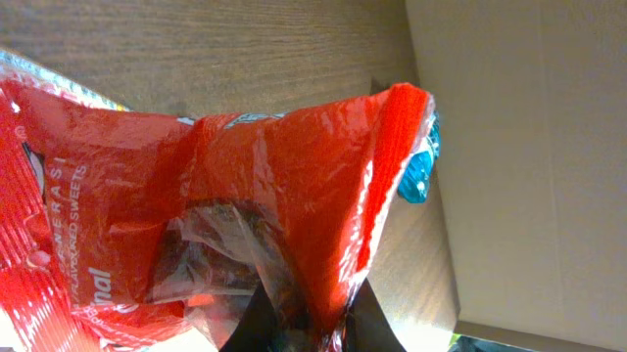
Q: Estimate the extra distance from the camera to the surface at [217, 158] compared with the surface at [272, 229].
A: 0.021m
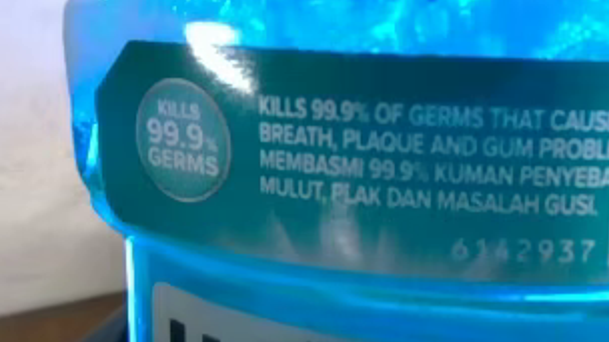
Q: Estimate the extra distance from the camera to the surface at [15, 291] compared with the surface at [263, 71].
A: 0.369m
